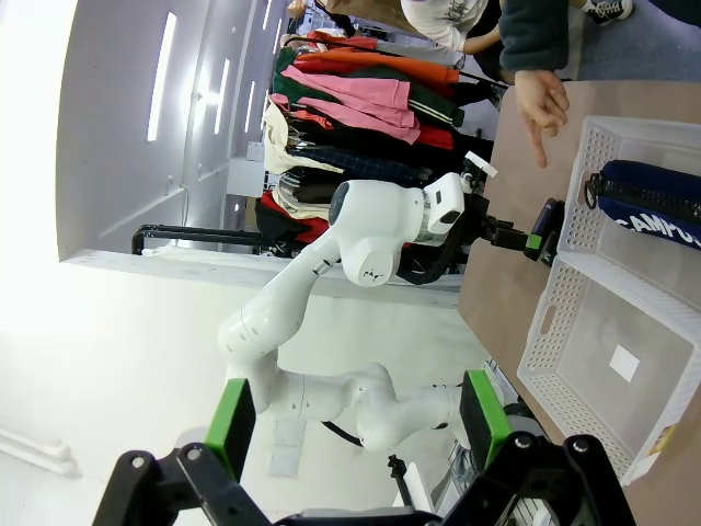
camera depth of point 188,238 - 2.19 m
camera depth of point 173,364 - 1.95 m
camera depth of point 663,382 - 0.37 m
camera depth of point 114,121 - 2.14 m
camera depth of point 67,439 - 2.11 m
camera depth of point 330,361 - 2.07 m
